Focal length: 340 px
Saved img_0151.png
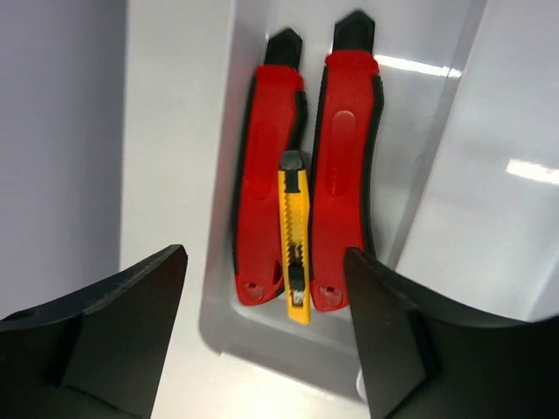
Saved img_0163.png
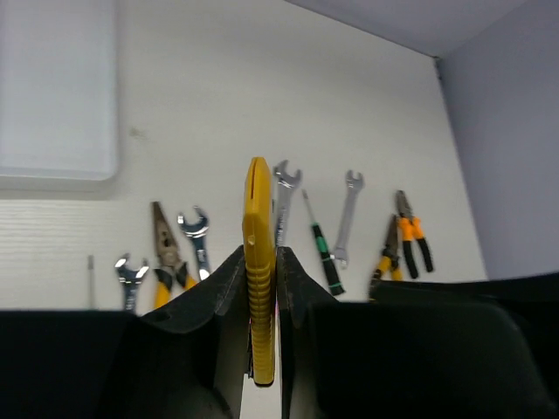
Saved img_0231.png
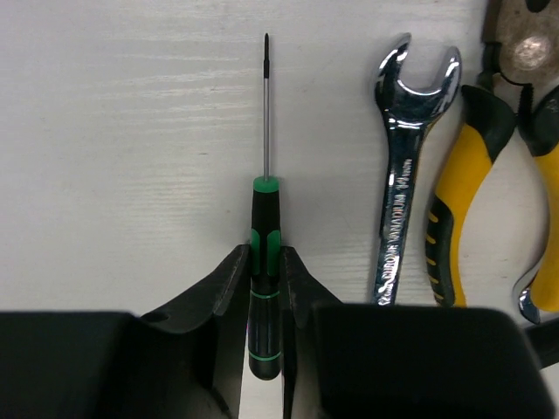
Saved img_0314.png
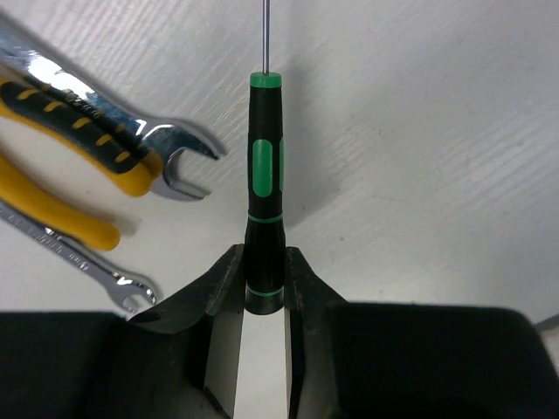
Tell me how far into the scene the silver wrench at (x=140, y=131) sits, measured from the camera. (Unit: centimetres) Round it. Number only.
13
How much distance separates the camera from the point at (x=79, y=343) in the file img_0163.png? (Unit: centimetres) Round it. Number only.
3
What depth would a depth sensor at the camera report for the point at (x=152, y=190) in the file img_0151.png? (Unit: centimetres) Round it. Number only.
24
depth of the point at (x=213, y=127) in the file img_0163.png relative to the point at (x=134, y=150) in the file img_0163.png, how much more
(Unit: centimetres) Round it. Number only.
6
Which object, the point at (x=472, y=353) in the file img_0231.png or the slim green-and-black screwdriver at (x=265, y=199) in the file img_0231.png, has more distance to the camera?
slim green-and-black screwdriver at (x=265, y=199) in the file img_0231.png
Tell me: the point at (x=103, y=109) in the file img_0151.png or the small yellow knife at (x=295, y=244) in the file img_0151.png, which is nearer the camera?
small yellow knife at (x=295, y=244) in the file img_0151.png
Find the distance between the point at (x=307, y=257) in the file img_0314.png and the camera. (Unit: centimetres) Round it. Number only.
17
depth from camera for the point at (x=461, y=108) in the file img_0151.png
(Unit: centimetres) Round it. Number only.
16
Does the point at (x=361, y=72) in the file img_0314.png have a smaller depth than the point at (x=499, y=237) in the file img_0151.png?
Yep
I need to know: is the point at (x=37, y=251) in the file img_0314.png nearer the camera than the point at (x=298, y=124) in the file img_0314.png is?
Nope
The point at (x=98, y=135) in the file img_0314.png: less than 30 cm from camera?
Yep
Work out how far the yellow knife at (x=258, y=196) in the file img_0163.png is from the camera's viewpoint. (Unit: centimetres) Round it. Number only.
10
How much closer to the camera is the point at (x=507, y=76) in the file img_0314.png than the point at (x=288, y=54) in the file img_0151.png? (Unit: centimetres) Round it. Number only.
6
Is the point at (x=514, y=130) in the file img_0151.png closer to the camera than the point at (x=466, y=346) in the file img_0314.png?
Nope
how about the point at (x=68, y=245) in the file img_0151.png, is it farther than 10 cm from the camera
Yep
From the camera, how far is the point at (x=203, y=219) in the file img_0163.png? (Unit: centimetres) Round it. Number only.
38
